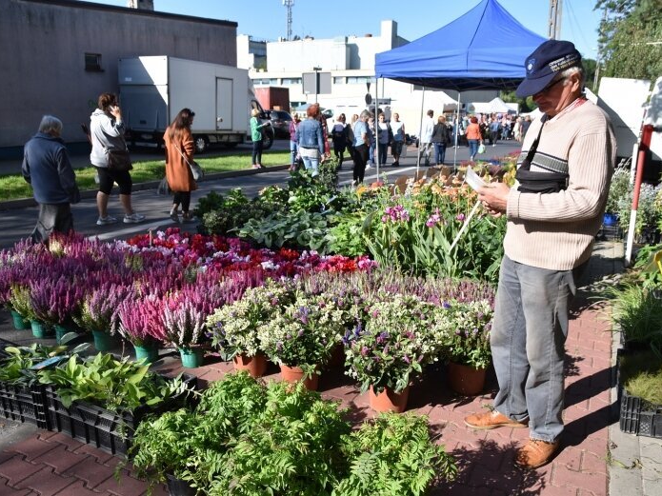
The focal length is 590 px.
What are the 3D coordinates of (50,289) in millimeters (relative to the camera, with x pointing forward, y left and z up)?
(4380, 2113, -315)

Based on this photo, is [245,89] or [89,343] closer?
[89,343]

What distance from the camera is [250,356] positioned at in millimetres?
3873

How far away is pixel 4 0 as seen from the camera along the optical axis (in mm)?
18428

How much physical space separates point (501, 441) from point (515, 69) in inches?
234

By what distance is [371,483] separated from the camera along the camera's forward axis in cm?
216

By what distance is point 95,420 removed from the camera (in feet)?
9.98

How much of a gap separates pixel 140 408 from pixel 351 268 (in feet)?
8.59

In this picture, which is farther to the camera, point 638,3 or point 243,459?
point 638,3

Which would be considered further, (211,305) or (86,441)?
(211,305)

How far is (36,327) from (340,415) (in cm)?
313

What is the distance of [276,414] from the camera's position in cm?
248

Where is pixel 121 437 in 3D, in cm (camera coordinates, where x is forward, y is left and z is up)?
(290, 104, -94)

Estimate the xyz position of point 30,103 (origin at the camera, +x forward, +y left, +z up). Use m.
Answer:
(19.71, 10.16, 4.90)

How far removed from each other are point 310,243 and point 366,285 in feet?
6.06

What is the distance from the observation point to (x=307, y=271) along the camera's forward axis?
5075 mm

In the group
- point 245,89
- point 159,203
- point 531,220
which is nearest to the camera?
point 531,220

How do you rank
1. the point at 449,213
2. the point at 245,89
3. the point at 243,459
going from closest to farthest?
the point at 243,459 → the point at 449,213 → the point at 245,89

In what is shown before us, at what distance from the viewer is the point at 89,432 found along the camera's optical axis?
3118mm

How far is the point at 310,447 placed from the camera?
2302 millimetres

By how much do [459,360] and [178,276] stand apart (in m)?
2.34

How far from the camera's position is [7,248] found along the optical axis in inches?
306

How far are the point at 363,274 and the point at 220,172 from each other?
12354 mm
